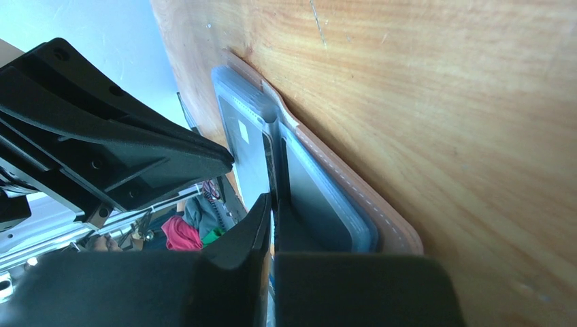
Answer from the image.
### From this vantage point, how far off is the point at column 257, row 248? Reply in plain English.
Close to 8.1 centimetres.

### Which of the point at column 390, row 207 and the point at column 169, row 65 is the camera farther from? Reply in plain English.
That would be the point at column 169, row 65.

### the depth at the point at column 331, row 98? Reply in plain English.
About 9.0 centimetres.

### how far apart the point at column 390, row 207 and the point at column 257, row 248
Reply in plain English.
Roughly 3.8 centimetres.

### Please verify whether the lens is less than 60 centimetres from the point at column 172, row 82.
no

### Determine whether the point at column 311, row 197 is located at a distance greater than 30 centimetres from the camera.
no

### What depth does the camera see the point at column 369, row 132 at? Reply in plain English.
It's 7.8 centimetres away.

